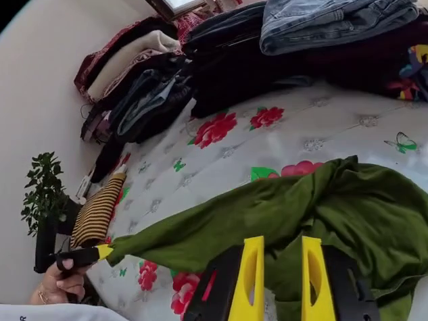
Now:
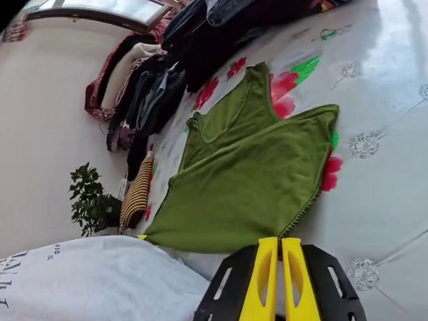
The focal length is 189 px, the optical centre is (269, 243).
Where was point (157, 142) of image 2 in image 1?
[135, 155]
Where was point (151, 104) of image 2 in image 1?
[143, 111]
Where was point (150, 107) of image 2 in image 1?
[141, 113]
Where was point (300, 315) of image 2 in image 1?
moved
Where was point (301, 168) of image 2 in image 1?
out of view
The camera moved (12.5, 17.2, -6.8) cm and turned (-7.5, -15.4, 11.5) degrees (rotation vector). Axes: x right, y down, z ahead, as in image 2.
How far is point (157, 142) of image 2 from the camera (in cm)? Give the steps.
In image 1: (135, 155)
Lens distortion: too large to triangulate
Estimated depth ≈ 84.3 cm
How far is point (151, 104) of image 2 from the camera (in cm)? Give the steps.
In image 1: (143, 111)
Lens distortion: too large to triangulate
Estimated depth ≈ 63.3 cm
